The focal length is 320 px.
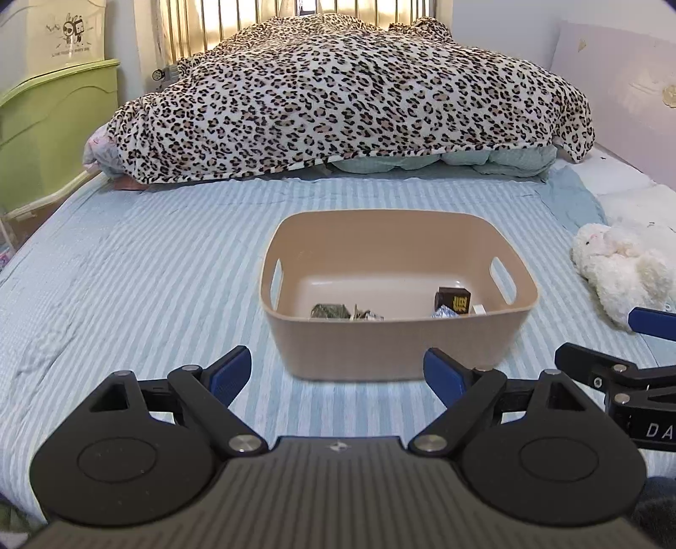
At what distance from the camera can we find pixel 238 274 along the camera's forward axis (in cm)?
48.4

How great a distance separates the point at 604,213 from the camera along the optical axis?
0.583 m

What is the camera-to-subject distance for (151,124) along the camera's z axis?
26.54 inches

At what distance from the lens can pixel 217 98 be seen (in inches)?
26.83

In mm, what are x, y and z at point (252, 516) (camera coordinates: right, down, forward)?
(-14, 40, 40)

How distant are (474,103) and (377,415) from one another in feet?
2.366

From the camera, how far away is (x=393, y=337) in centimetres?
27.9

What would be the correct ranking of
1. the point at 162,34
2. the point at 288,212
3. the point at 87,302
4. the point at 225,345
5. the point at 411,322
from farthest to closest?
the point at 162,34
the point at 288,212
the point at 87,302
the point at 225,345
the point at 411,322

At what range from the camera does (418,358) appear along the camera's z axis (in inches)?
12.05

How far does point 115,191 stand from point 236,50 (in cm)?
80.8

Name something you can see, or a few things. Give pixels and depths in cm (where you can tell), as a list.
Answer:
- green foil packet (330,311)
- leopard-print blanket (347,114): 66.5 cm
- tan plastic basket (396,347): 29.0 cm

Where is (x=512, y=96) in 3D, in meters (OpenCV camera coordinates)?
(0.441, -0.456, 0.624)

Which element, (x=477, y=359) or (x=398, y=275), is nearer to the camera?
(x=477, y=359)

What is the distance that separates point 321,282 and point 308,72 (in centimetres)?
52.0

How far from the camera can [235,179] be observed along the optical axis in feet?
2.520

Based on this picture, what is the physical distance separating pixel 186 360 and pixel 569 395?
39.8 centimetres

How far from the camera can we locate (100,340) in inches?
14.58
